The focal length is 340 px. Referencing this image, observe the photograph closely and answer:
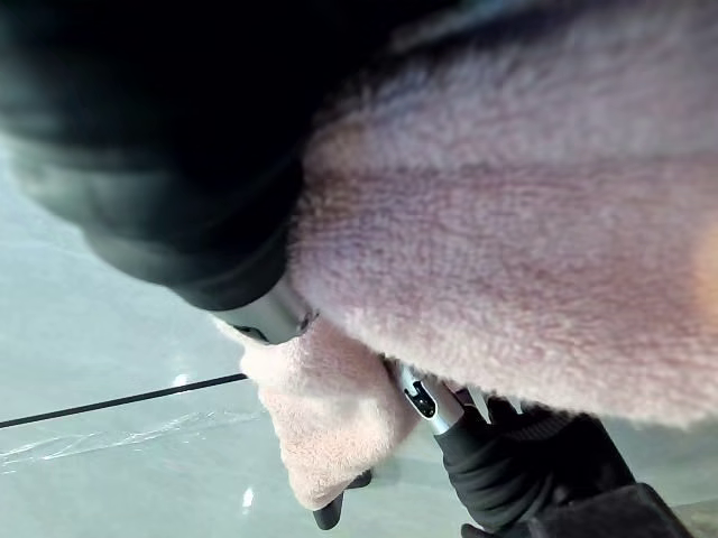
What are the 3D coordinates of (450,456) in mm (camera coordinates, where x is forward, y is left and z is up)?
(193, -57, -100)

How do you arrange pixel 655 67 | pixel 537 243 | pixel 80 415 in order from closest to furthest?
pixel 655 67 → pixel 537 243 → pixel 80 415

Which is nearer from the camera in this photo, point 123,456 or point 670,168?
point 670,168

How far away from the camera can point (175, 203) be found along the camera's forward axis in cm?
5.1

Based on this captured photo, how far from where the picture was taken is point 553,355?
0.236 ft

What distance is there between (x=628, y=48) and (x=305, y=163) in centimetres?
5.0

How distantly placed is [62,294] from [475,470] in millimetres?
371

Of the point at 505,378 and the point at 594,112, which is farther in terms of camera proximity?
the point at 505,378

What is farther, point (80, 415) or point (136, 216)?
point (80, 415)

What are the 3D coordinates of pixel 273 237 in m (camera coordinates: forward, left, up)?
(0.067, 0.015, 0.009)

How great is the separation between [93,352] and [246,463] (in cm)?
18.7

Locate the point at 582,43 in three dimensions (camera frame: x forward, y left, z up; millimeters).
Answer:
(47, -32, 33)

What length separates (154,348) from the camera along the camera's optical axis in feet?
1.07

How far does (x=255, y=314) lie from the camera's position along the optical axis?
0.256 ft

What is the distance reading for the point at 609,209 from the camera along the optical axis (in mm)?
58

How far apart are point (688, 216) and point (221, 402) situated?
0.34 meters

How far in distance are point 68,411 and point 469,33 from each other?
47.7 cm

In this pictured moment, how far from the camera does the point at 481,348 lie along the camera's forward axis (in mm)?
78

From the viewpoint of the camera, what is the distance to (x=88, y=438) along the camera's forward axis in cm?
35.5

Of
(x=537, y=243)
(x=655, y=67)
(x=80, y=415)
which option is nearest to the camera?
(x=655, y=67)

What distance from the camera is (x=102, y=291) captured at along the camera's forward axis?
31.1cm

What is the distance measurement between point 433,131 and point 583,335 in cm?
5.1

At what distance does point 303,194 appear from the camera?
6.6cm
